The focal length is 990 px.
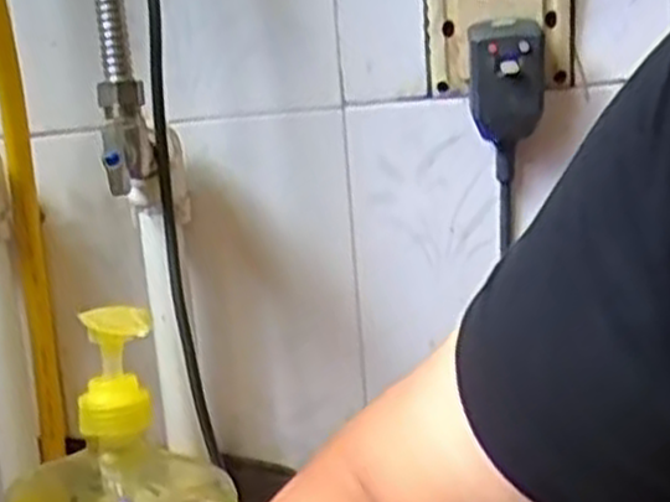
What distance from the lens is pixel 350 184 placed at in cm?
62.0

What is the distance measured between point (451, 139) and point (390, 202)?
5.4 cm

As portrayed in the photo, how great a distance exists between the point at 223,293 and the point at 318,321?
68 mm

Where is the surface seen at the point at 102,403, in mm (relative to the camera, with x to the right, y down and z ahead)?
(-113, 74, 475)

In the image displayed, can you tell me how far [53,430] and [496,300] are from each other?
0.399 m

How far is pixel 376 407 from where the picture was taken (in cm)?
38.1

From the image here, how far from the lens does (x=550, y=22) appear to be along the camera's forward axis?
58.9cm

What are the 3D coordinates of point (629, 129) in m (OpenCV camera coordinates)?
(0.083, -0.034, 0.284)

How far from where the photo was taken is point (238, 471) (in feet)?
2.051

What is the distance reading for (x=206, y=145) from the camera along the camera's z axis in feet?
2.003

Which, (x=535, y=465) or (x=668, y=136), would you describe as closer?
(x=668, y=136)

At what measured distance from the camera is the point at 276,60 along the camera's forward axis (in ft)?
2.037

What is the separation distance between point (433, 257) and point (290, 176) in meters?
0.104

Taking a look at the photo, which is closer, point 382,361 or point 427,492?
point 427,492

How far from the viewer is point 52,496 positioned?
49.3 centimetres

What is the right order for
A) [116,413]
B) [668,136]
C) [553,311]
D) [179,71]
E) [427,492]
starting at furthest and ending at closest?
[179,71], [116,413], [427,492], [553,311], [668,136]

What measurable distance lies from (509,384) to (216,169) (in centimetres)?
34.6

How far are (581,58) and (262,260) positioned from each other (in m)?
0.231

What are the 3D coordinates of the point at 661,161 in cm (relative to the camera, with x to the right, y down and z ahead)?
(8.5, -2.3, 26.2)

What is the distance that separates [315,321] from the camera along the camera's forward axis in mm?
649

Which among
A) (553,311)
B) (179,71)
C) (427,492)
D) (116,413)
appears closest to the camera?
(553,311)

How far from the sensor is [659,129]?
0.265 meters
